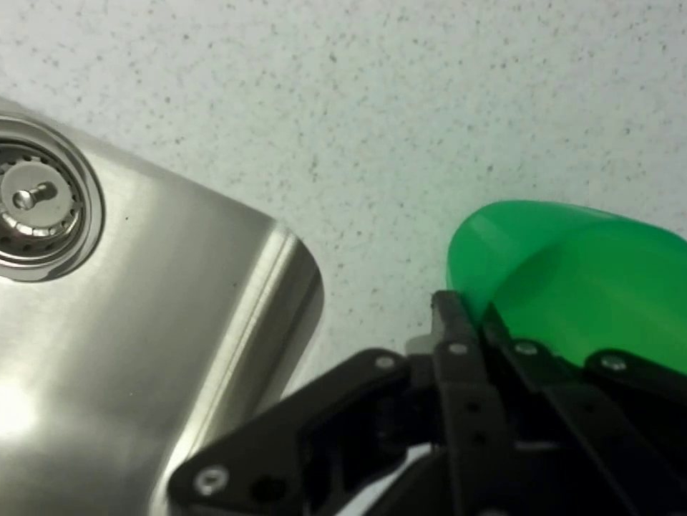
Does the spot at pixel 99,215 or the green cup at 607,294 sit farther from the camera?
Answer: The spot at pixel 99,215
